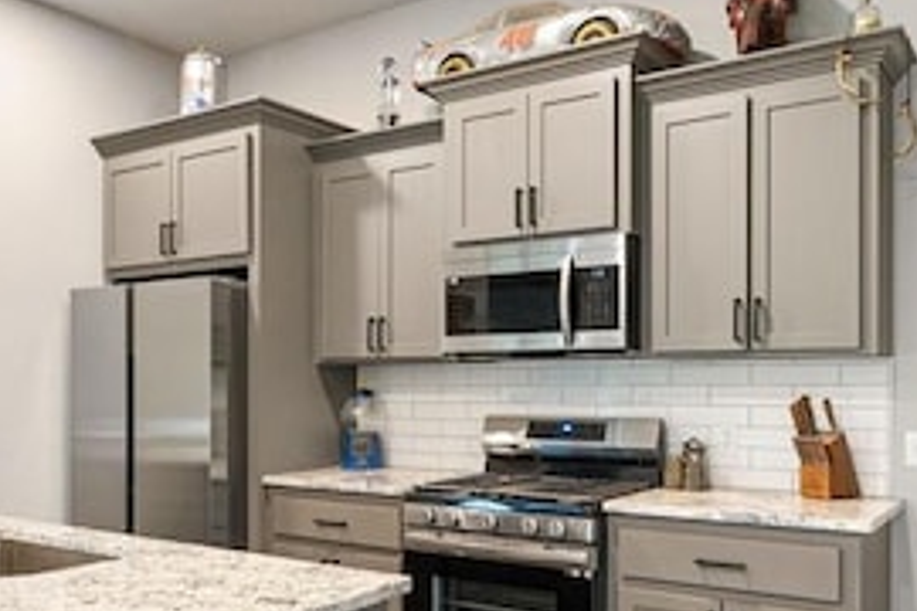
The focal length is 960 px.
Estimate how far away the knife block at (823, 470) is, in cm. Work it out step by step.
Edges: (826, 431), (826, 501)
Actual size ≈ 22.5 cm
Size in pixels = 501 − 431 = 70 px
Depth = focal length × actual size / size in pixels = 960 × 22.5 / 70 = 308.6 cm
